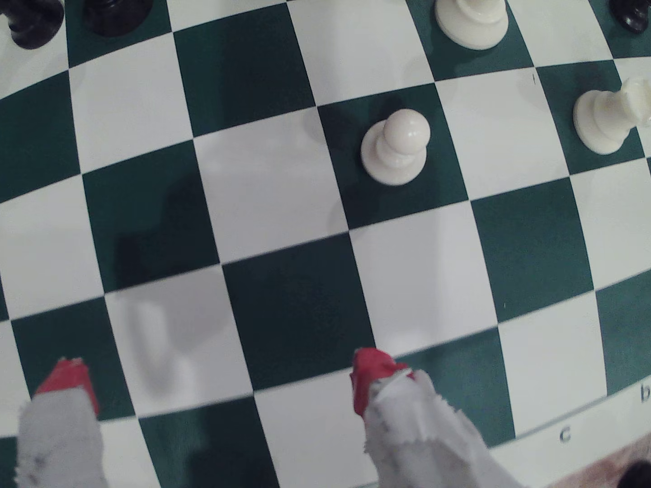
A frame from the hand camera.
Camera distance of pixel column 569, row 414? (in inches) 6.0
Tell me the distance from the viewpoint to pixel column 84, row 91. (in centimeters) 15.3
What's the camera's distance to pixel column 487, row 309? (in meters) 0.154
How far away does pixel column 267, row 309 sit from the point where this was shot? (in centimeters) 15.2
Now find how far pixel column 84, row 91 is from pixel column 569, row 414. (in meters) 0.183
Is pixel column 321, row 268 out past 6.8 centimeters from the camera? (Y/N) Y
